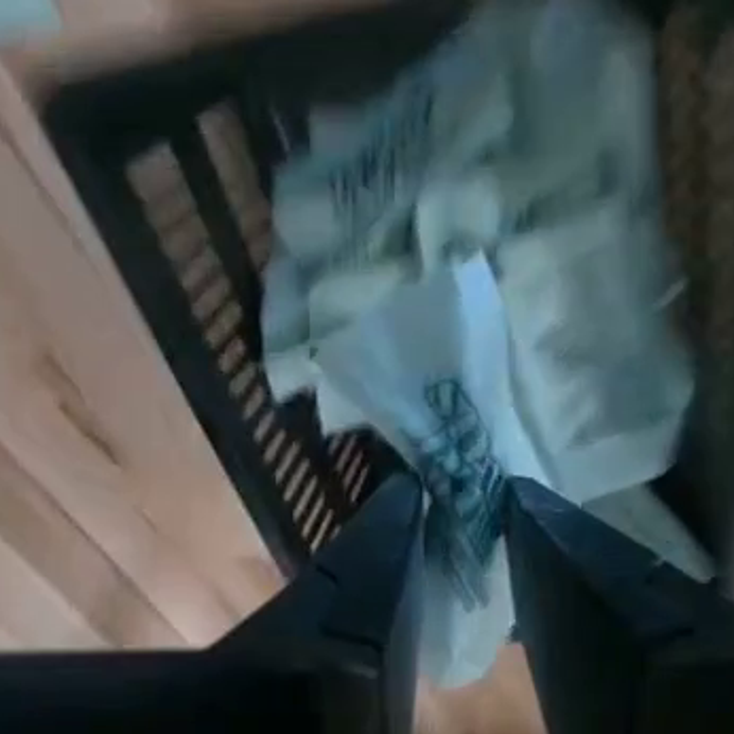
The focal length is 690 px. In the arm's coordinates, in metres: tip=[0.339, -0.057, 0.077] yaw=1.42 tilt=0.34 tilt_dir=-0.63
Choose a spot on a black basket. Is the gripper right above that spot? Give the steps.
Black basket: at (175, 130)
Spot straight below the gripper: (475, 500)
Gap right in the picture ≈ -0.066 m
Gap up in the picture ≈ 0.039 m
Picture right, in the arm's axes = (cos(yaw), sin(yaw)) = (cos(1.42), sin(1.42)) = (0.150, 0.989)
Picture up, in the arm's axes = (-sin(yaw), cos(yaw)) = (-0.989, 0.150)
Move = gap right × picture right + gap up × picture up = -0.066 × (0.150, 0.989) + 0.039 × (-0.989, 0.150) = (-0.048, -0.059) m
Goal = tip + move = (0.339, -0.057) + (-0.048, -0.059) = (0.291, -0.116) m
Length of the move = √((-0.048)² + (-0.059)²) = 0.076 m
Lined up (within 0.02 m)? 0.076 ≥ 0.02, so no
